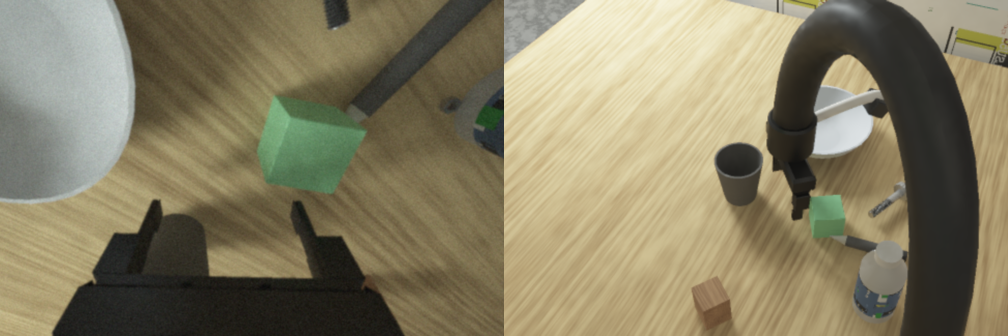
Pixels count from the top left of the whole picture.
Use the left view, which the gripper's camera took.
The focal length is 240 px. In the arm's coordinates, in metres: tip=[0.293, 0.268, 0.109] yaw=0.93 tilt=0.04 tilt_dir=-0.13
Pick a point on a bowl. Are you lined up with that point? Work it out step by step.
Bowl: at (14, 66)
Going straight down, the gripper lands at: (225, 181)
Error right in the picture ≈ -0.130 m
Error up in the picture ≈ 0.091 m
Picture right, in the arm's axes = (cos(yaw), sin(yaw)) = (cos(0.93), sin(0.93)) = (0.598, 0.802)
Picture up, in the arm's axes = (-sin(yaw), cos(yaw)) = (-0.802, 0.598)
Move = error right × picture right + error up × picture up = -0.130 × (0.598, 0.802) + 0.091 × (-0.802, 0.598) = (-0.151, -0.050) m
Goal = tip + move = (0.293, 0.268) + (-0.151, -0.050) = (0.142, 0.218) m
Length of the move = √((-0.151)² + (-0.050)²) = 0.159 m
Lined up (within 0.02 m)? 0.159 ≥ 0.02, so no
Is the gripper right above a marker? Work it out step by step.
Marker: at (433, 37)
Going straight down, the gripper lands at: (225, 181)
Error right in the picture ≈ 0.111 m
Error up in the picture ≈ 0.103 m
Picture right, in the arm's axes = (cos(yaw), sin(yaw)) = (cos(0.93), sin(0.93)) = (0.598, 0.802)
Picture up, in the arm's axes = (-sin(yaw), cos(yaw)) = (-0.802, 0.598)
Move = error right × picture right + error up × picture up = 0.111 × (0.598, 0.802) + 0.103 × (-0.802, 0.598) = (-0.016, 0.151) m
Goal = tip + move = (0.293, 0.268) + (-0.016, 0.151) = (0.277, 0.419) m
Length of the move = √((-0.016)² + 0.151²) = 0.152 m
Lined up (within 0.02 m)? 0.152 ≥ 0.02, so no
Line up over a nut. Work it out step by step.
Nut: at (453, 105)
Going straight down, the gripper lands at: (225, 181)
Error right in the picture ≈ 0.152 m
Error up in the picture ≈ 0.061 m
Picture right, in the arm's axes = (cos(yaw), sin(yaw)) = (cos(0.93), sin(0.93)) = (0.598, 0.802)
Picture up, in the arm's axes = (-sin(yaw), cos(yaw)) = (-0.802, 0.598)
Move = error right × picture right + error up × picture up = 0.152 × (0.598, 0.802) + 0.061 × (-0.802, 0.598) = (0.042, 0.158) m
Goal = tip + move = (0.293, 0.268) + (0.042, 0.158) = (0.335, 0.426) m
Length of the move = √(0.042² + 0.158²) = 0.163 m
Lined up to begin with (within 0.02 m)? 0.163 ≥ 0.02, so no
